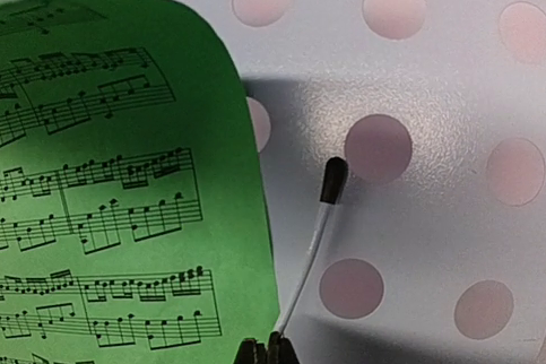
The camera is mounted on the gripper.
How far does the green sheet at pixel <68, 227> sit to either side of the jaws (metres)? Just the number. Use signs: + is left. 0.062
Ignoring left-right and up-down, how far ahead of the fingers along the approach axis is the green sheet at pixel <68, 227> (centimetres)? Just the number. 2.8
